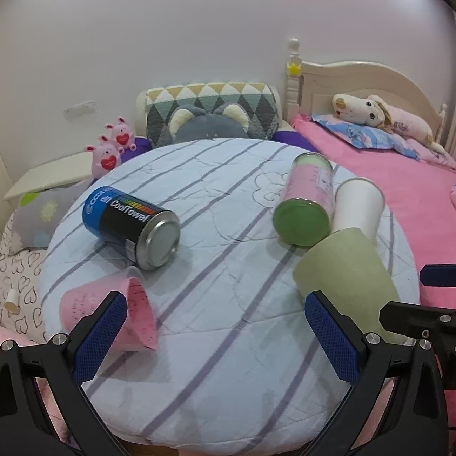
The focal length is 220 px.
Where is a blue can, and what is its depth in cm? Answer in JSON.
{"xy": [142, 230], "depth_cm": 18.3}
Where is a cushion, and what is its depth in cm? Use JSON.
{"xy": [257, 99], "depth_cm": 91.7}
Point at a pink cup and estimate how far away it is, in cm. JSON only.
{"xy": [72, 309], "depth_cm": 12.7}
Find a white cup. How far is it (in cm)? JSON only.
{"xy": [360, 201], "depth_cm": 19.6}
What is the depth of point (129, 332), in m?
0.12
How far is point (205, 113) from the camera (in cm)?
86.3
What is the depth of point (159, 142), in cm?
95.9
